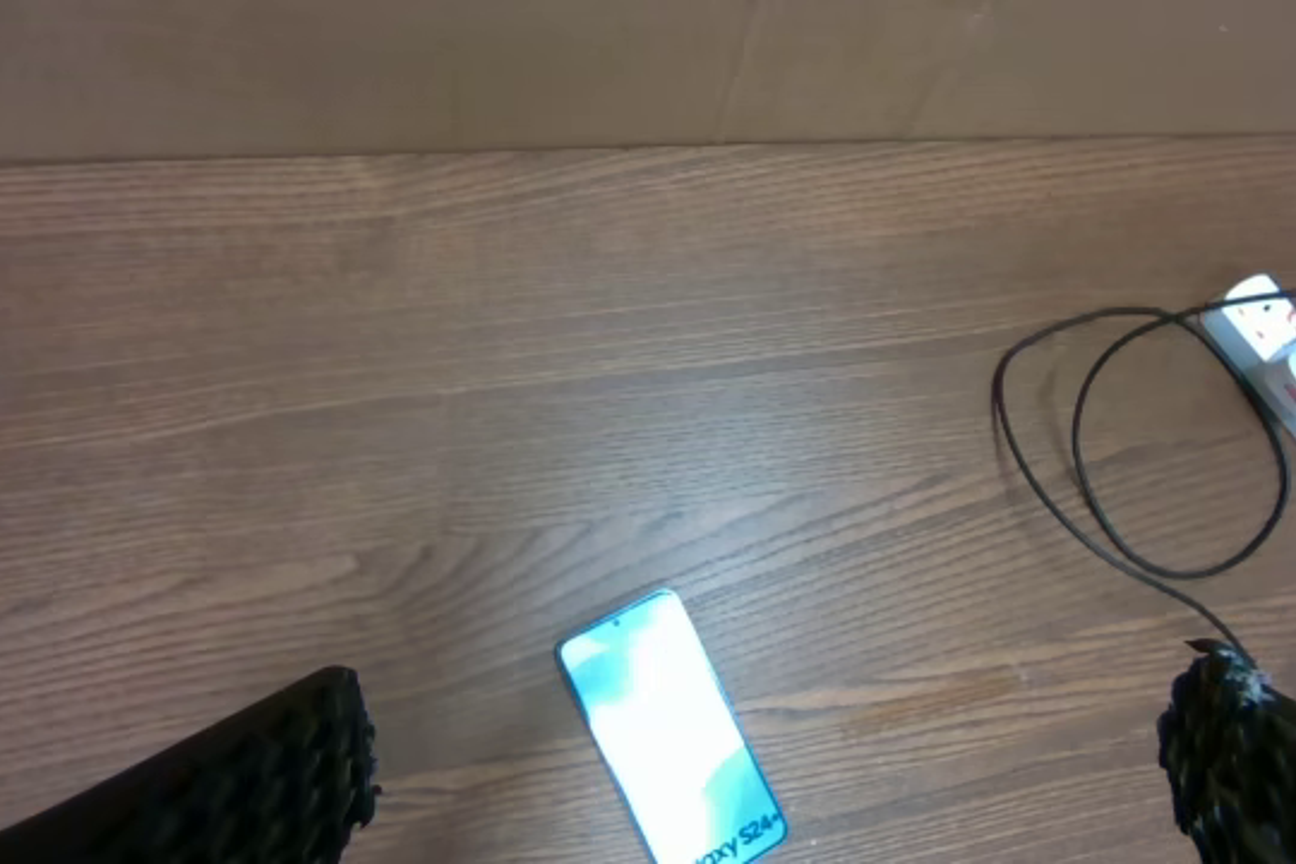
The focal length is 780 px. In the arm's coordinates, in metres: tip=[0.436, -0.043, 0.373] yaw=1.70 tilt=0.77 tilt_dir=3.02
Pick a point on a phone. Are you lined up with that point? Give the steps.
Phone: pixel (644, 685)
Where the gripper would land if lowered straight down: (586, 666)
Offset right in the picture ≈ 0.033 m
Offset up in the picture ≈ -0.010 m
Picture right, in the arm's axes = (cos(yaw), sin(yaw)) = (cos(1.70), sin(1.70)) = (-0.129, 0.992)
Picture up, in the arm's axes = (-sin(yaw), cos(yaw)) = (-0.992, -0.129)
Move = offset right × picture right + offset up × picture up = 0.033 × (-0.129, 0.992) + (-0.010) × (-0.992, -0.129) = (0.006, 0.034) m
Goal = tip + move = (0.436, -0.043) + (0.006, 0.034) = (0.442, -0.009) m
Length of the move = √(0.006² + 0.034²) = 0.035 m
Lined up (within 0.02 m)? 0.035 ≥ 0.02, so no
